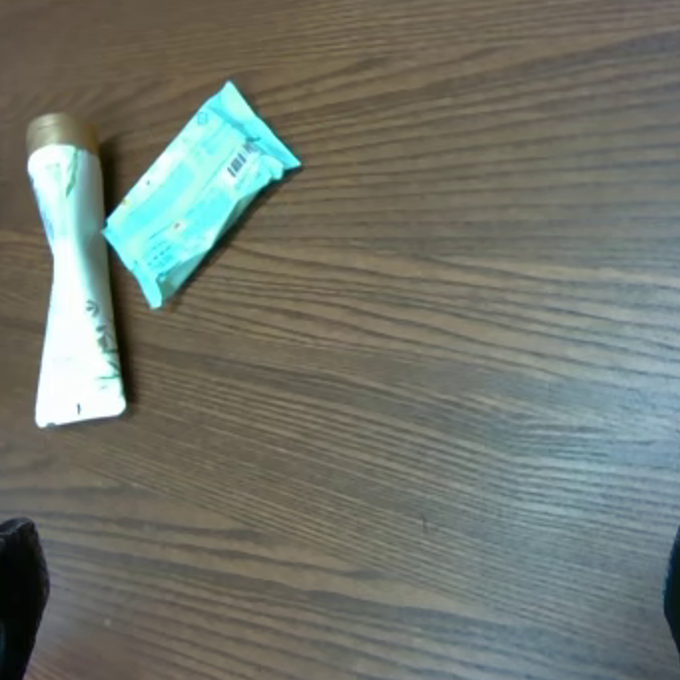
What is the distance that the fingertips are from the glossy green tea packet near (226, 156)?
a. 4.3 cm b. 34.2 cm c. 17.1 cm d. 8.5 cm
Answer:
b
